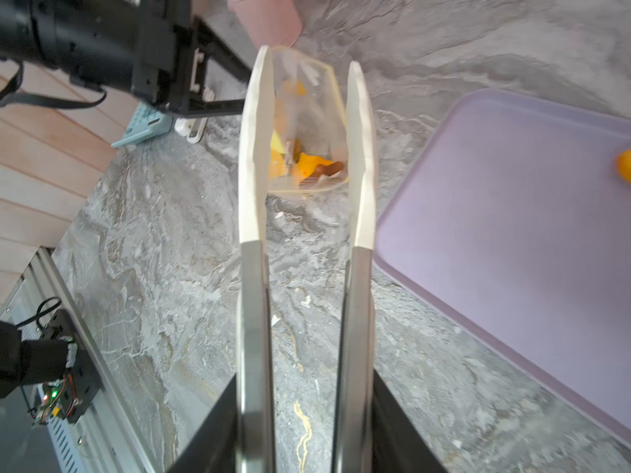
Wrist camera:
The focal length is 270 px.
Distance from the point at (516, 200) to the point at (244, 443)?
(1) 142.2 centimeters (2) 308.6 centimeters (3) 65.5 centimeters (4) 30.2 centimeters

4

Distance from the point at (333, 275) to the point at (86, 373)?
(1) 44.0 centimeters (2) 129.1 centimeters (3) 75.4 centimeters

1

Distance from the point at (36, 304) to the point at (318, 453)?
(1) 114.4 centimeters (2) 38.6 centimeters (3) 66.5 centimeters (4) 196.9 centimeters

3

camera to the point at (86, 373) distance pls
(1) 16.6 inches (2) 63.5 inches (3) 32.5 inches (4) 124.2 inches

1

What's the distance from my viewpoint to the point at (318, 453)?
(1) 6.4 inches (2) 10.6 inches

2

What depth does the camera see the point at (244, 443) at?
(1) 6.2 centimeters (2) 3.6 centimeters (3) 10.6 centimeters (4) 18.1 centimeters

1

